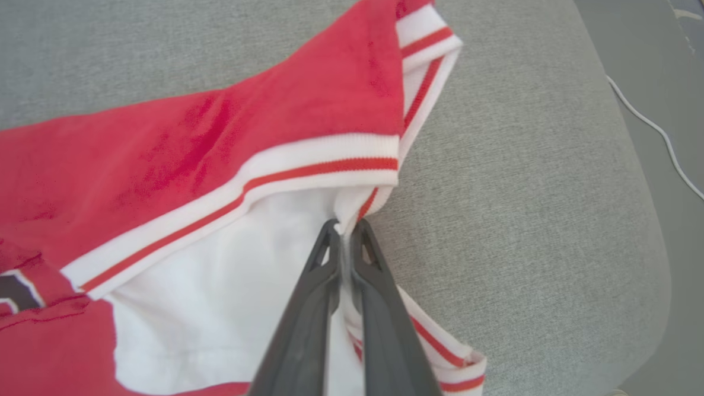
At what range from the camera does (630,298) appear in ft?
0.550

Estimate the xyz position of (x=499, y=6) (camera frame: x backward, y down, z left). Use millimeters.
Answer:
(-197, -127, -98)

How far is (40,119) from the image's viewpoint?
0.157m

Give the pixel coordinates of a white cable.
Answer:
(675, 162)

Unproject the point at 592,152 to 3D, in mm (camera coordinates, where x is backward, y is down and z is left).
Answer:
(-180, -29, -152)

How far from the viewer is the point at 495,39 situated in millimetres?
192

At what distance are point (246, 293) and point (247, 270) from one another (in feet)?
0.043

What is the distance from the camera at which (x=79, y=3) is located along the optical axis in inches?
6.85

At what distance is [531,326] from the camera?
161mm

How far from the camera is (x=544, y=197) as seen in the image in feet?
0.565

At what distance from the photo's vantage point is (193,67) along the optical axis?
0.552ft

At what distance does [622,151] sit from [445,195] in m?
0.126

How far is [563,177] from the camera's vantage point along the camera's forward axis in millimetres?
175

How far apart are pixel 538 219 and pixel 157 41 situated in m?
0.244

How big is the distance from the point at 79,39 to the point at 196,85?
0.253 ft
